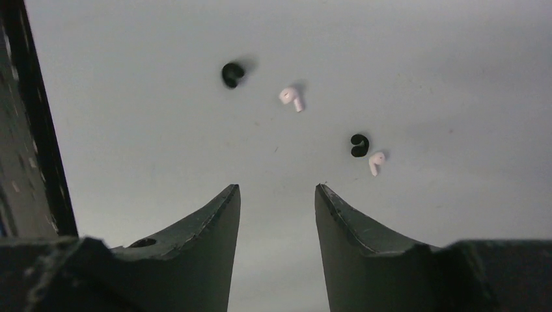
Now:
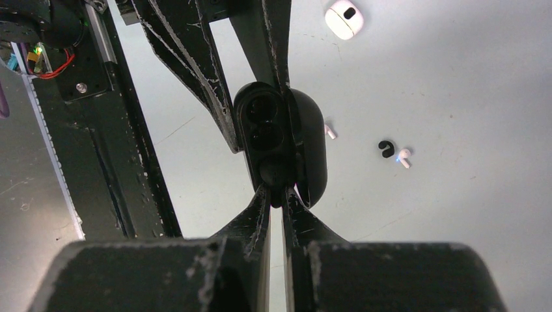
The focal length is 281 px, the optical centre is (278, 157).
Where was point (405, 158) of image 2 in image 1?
[376, 164]
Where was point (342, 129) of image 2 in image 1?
[313, 102]
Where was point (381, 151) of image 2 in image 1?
[352, 146]
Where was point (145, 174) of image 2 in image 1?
[12, 76]
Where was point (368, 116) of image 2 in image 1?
[354, 97]
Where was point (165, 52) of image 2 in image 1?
moved
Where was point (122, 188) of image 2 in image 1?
out of view
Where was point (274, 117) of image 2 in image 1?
moved
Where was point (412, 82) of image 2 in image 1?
[426, 71]
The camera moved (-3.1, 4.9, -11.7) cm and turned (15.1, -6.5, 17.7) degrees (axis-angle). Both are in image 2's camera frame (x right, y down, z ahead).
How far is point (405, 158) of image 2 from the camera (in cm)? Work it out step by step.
In image 1: (376, 164)
Lens distortion: small
Without the rotation = (376, 164) rotated by (-15.1, 6.5, -17.7) degrees = (426, 203)
Shift in y = 203 - 158 = 45 px
Pixels from centre = 203 - 157 = 46 px
Depth = (focal length · move down - pixels from centre · move ahead) / shift = (281 · 4.9 - 46 · (-11.7)) / 45 = (1376.9 - (-538.2)) / 45 = 1915.1 / 45 = 42.6 cm
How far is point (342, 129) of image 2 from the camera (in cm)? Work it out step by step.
In image 1: (313, 102)
Lens distortion: small
Without the rotation = (313, 102) rotated by (-15.1, 6.5, -17.7) degrees = (337, 162)
Shift in y = 162 - 129 = 33 px
Pixels from centre = 162 - 157 = 5 px
Depth = (focal length · move down - pixels from centre · move ahead) / shift = (281 · 4.9 - 5 · (-11.7)) / 33 = (1376.9 - (-58.5)) / 33 = 1435.4 / 33 = 43.5 cm
